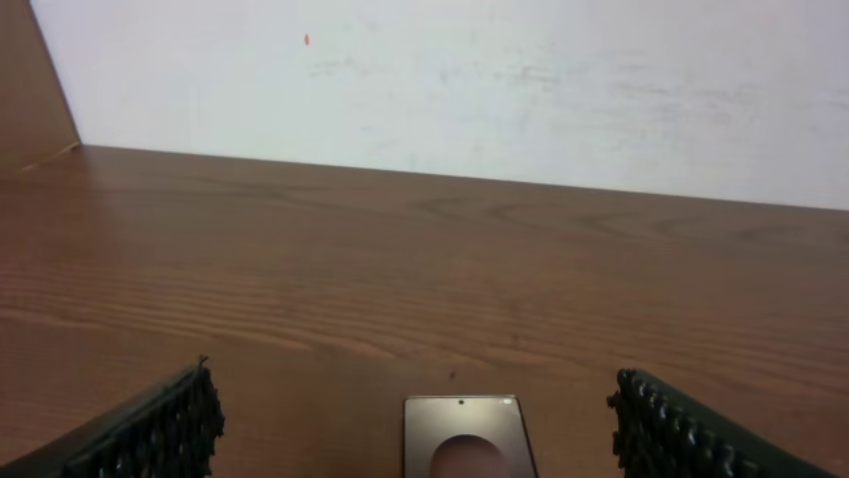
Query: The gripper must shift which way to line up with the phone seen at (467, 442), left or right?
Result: Right
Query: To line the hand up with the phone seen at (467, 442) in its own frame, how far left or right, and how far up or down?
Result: 2.4 centimetres to the right / 14.9 centimetres down
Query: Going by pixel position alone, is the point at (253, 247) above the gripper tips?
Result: Yes
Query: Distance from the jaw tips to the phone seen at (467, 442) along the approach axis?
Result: 10.6 centimetres
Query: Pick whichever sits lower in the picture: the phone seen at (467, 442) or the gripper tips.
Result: The phone seen at (467, 442)
